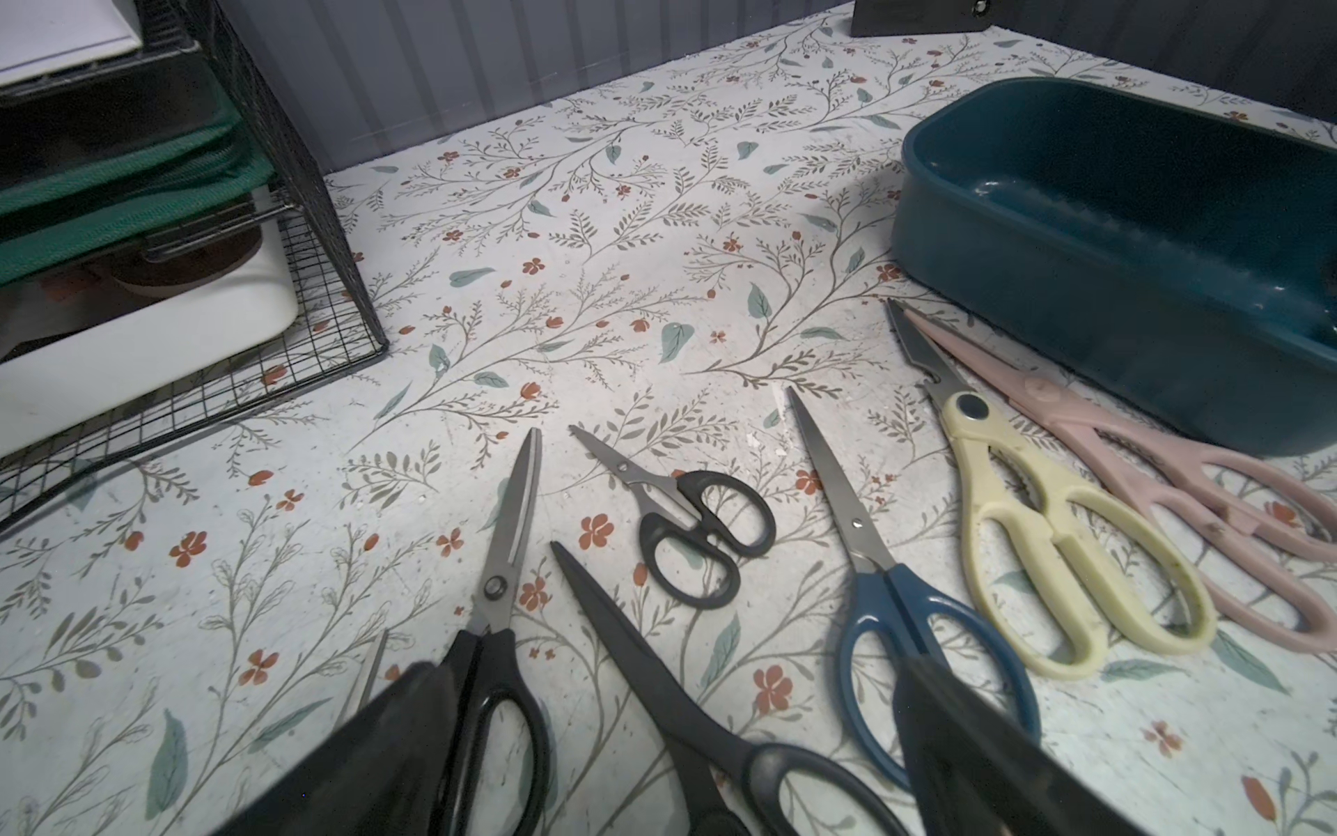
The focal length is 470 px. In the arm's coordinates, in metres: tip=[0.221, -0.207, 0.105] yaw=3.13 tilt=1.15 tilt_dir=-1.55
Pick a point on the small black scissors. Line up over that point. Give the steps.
Small black scissors: pixel (684, 489)
Where the gripper would land: (686, 739)
Gap right in the picture: about 0.001 m
Gap up in the picture: about 0.094 m
Picture right, in the arm's axes = (cos(yaw), sin(yaw)) = (cos(3.13), sin(3.13)) = (-1.000, 0.012)
Picture up, in the arm's axes = (-sin(yaw), cos(yaw)) = (-0.012, -1.000)
Move = gap right * picture right + gap up * picture up = 0.001 * (-1.000, 0.012) + 0.094 * (-0.012, -1.000) = (-0.002, -0.094) m
Target = tip + move = (0.221, -0.207) + (-0.002, -0.094) = (0.219, -0.301) m
Length of the move = sqrt((-0.002)^2 + (-0.094)^2) = 0.094 m
Lined up before moving (within 0.02 m)? 0.094 >= 0.02, so no
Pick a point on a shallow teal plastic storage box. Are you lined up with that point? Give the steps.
Shallow teal plastic storage box: pixel (1125, 224)
Where the gripper would land: (686, 739)
Gap right in the picture: about 0.293 m
Gap up in the picture: about 0.261 m
Picture right, in the arm's axes = (cos(yaw), sin(yaw)) = (cos(3.13), sin(3.13)) = (-1.000, 0.012)
Picture up, in the arm's axes = (-sin(yaw), cos(yaw)) = (-0.012, -1.000)
Move = gap right * picture right + gap up * picture up = 0.293 * (-1.000, 0.012) + 0.261 * (-0.012, -1.000) = (-0.296, -0.257) m
Target = tip + move = (0.221, -0.207) + (-0.296, -0.257) = (-0.075, -0.464) m
Length of the move = sqrt((-0.296)^2 + (-0.257)^2) = 0.392 m
Lined up (within 0.02 m)? 0.392 >= 0.02, so no
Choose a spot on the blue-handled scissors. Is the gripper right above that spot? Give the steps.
Blue-handled scissors: pixel (893, 605)
Where the gripper would land: (686, 739)
Gap right in the picture: about 0.083 m
Gap up in the picture: about 0.041 m
Picture right, in the arm's axes = (cos(yaw), sin(yaw)) = (cos(3.13), sin(3.13)) = (-1.000, 0.012)
Picture up, in the arm's axes = (-sin(yaw), cos(yaw)) = (-0.012, -1.000)
Move = gap right * picture right + gap up * picture up = 0.083 * (-1.000, 0.012) + 0.041 * (-0.012, -1.000) = (-0.083, -0.040) m
Target = tip + move = (0.221, -0.207) + (-0.083, -0.040) = (0.138, -0.247) m
Length of the move = sqrt((-0.083)^2 + (-0.040)^2) = 0.092 m
Lined up (within 0.02 m)? 0.092 >= 0.02, so no
